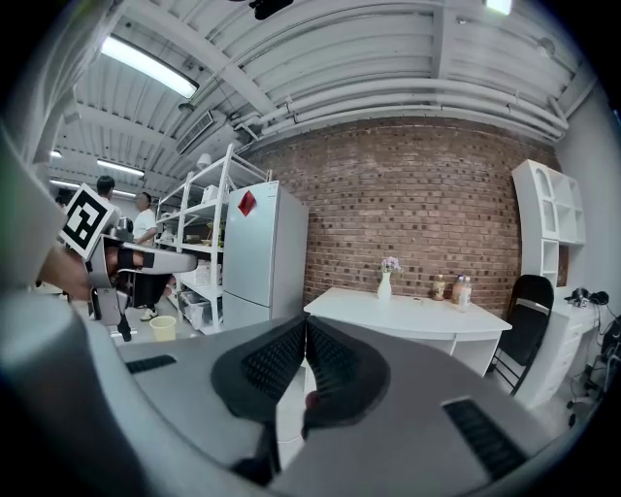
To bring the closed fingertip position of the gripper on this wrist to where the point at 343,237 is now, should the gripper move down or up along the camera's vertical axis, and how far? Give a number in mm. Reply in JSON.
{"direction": "up", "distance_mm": 124}

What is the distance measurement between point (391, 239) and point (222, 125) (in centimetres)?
247.7

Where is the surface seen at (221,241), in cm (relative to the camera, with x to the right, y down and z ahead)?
(-78.1, -3.4, 121.5)

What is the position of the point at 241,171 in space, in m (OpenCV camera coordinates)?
(-0.724, -0.796, 1.408)

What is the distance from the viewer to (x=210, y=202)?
1186 millimetres

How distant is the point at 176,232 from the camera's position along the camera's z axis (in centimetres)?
240.2

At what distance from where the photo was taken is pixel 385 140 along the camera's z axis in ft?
3.860

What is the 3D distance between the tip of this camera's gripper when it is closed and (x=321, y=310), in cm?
76.2

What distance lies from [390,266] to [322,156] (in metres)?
1.301

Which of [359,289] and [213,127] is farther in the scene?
[213,127]

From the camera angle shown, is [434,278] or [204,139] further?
[204,139]

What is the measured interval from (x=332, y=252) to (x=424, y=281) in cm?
84.0

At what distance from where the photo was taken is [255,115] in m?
1.424

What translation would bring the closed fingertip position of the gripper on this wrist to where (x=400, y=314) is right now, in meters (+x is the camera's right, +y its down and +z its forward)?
(0.549, 0.354, 0.628)

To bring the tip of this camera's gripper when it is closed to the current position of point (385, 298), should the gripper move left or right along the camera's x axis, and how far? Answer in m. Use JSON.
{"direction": "right", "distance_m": 0.579}

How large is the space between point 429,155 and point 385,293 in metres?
1.299

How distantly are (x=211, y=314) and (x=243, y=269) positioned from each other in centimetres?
81.8

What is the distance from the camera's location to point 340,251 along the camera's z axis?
132.8cm

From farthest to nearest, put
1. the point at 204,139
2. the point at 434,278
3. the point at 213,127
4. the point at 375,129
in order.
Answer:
the point at 204,139 → the point at 213,127 → the point at 375,129 → the point at 434,278

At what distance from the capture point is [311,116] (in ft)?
4.242

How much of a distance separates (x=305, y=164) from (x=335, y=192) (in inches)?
21.01

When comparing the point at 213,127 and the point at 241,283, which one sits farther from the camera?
the point at 213,127

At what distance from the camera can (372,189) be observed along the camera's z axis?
122.7 centimetres

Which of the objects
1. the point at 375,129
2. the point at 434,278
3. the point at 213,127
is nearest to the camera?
the point at 434,278

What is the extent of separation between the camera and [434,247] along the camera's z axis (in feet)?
3.219

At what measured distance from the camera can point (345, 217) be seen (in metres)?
1.321

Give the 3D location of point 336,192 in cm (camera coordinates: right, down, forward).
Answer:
(27.4, -51.3, 137.7)
